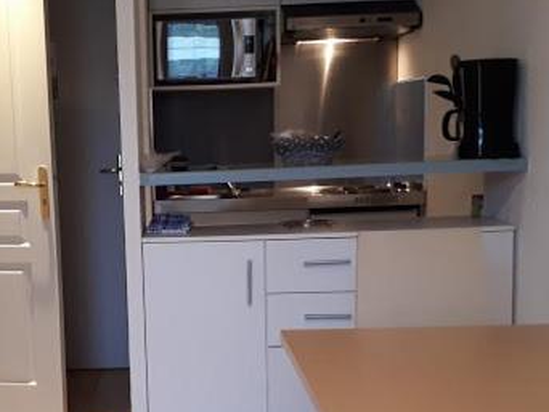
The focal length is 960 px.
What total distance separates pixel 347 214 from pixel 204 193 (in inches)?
26.5

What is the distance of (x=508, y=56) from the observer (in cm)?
307

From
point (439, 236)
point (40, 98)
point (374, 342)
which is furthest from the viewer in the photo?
point (40, 98)

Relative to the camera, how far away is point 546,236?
277 cm

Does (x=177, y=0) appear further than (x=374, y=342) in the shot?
Yes

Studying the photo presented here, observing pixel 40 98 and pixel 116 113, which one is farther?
pixel 116 113

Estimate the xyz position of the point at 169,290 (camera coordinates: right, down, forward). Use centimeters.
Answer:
(-32, 26, 295)

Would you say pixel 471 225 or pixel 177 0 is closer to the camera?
pixel 471 225

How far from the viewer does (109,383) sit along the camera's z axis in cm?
454

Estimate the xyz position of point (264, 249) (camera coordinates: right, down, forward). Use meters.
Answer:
(-0.03, 0.13, 2.94)

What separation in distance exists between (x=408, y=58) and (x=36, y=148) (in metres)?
1.86

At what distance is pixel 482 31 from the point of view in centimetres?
338

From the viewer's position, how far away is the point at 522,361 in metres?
1.97

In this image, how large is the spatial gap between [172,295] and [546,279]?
1.07 metres

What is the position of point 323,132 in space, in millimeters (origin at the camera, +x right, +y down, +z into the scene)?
(228, -352, 4745)

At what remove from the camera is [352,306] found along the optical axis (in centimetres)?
297

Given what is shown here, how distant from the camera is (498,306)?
9.84ft

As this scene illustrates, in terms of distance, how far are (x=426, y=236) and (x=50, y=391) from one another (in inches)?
66.1

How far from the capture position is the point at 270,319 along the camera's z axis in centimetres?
296

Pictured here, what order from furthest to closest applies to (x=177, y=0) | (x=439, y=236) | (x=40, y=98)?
1. (x=177, y=0)
2. (x=40, y=98)
3. (x=439, y=236)

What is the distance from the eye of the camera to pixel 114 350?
482 centimetres

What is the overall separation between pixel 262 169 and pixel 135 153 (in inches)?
15.6

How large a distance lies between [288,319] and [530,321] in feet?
2.27
